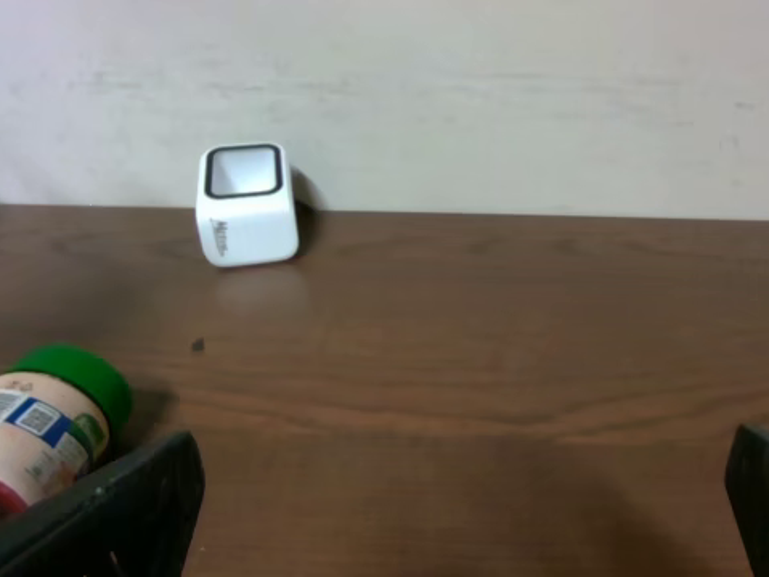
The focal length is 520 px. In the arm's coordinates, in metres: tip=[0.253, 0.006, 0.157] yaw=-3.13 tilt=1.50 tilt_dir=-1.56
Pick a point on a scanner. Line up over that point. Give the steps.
Scanner: pixel (248, 203)
Spot straight below the gripper: below the picture
Error right in the picture ≈ -0.196 m
Error up in the picture ≈ 0.385 m
Picture right, in the arm's axes = (cos(yaw), sin(yaw)) = (cos(-3.13), sin(-3.13)) = (-1.000, -0.012)
Picture up, in the arm's axes = (-sin(yaw), cos(yaw)) = (0.012, -1.000)
Move = error right × picture right + error up × picture up = -0.196 × (-1.000, -0.012) + 0.385 × (0.012, -1.000) = (0.201, -0.383) m
Goal = tip + move = (0.253, 0.006) + (0.201, -0.383) = (0.454, -0.377) m
Length of the move = √(0.201² + (-0.383)²) = 0.433 m
Lined up before moving (within 0.02 m)? 0.433 ≥ 0.02, so no
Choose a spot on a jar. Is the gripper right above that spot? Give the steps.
Jar: pixel (28, 433)
Spot straight below the gripper: below the picture
Error right in the picture ≈ -0.204 m
Error up in the picture ≈ 0.111 m
Picture right, in the arm's axes = (cos(yaw), sin(yaw)) = (cos(-3.13), sin(-3.13)) = (-1.000, -0.012)
Picture up, in the arm's axes = (-sin(yaw), cos(yaw)) = (0.012, -1.000)
Move = error right × picture right + error up × picture up = -0.204 × (-1.000, -0.012) + 0.111 × (0.012, -1.000) = (0.205, -0.109) m
Goal = tip + move = (0.253, 0.006) + (0.205, -0.109) = (0.458, -0.103) m
Length of the move = √(0.205² + (-0.109)²) = 0.232 m
Lined up (within 0.02 m)? 0.232 ≥ 0.02, so no
